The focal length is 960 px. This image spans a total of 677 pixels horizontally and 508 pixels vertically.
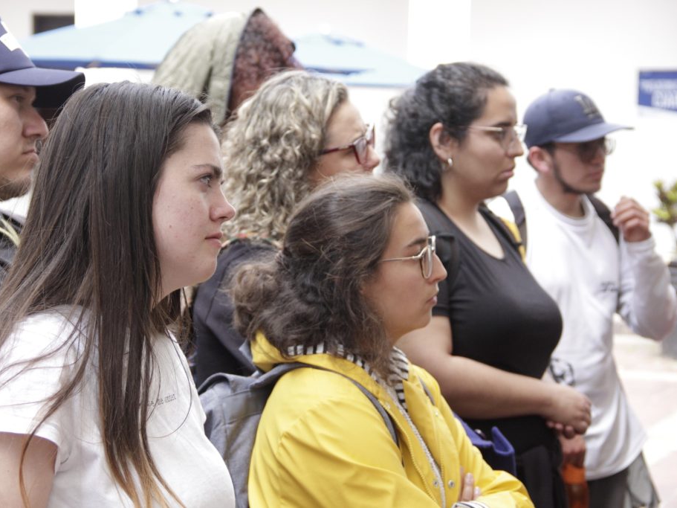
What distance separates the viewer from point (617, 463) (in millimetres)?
3442

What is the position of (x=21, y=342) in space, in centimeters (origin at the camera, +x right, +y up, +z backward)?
(-48, -13, -145)

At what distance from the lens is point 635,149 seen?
12.8 metres

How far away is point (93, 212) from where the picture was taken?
1553mm

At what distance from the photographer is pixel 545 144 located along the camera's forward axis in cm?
389

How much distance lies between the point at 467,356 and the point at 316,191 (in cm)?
79

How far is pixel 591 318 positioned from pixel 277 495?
1.80 meters

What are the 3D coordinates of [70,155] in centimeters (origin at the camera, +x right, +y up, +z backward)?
(-44, 16, -159)

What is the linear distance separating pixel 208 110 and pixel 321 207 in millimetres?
647

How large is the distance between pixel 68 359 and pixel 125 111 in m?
0.43

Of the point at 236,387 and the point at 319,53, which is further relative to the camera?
the point at 319,53

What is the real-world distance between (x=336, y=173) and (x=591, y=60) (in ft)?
35.3

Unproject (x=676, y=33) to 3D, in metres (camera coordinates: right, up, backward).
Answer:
(4.36, 2.85, -12.47)

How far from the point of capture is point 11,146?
226cm

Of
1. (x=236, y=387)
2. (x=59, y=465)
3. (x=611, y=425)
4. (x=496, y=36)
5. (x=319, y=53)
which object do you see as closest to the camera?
(x=59, y=465)

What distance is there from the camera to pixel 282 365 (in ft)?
7.44

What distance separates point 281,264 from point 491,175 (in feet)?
3.33

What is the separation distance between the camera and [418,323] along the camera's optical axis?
7.91 ft

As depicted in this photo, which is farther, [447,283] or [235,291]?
[447,283]

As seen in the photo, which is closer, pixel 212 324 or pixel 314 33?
pixel 212 324

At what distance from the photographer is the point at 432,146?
10.6ft

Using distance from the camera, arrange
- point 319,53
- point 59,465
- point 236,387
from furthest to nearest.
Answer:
point 319,53
point 236,387
point 59,465

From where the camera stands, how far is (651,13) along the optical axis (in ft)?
41.0
